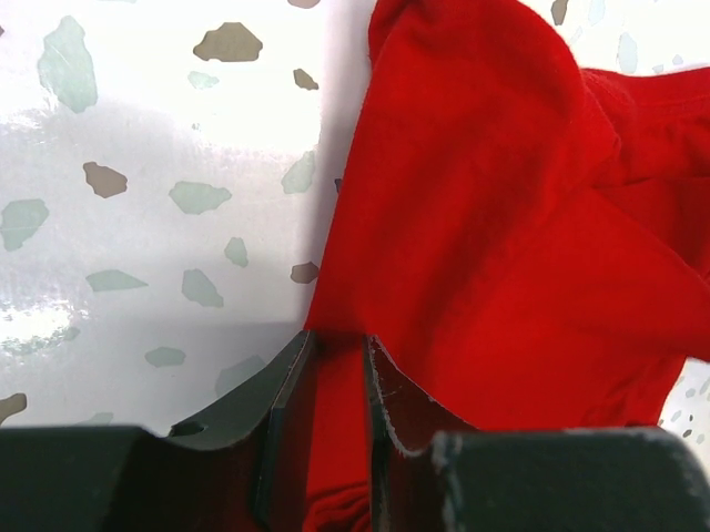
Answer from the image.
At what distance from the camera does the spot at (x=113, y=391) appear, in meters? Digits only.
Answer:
0.132
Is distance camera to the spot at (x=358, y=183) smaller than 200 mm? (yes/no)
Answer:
yes
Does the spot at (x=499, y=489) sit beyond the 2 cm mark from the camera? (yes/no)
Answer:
yes
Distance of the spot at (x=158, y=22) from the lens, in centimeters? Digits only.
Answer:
11.5
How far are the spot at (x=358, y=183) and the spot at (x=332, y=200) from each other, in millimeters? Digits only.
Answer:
11
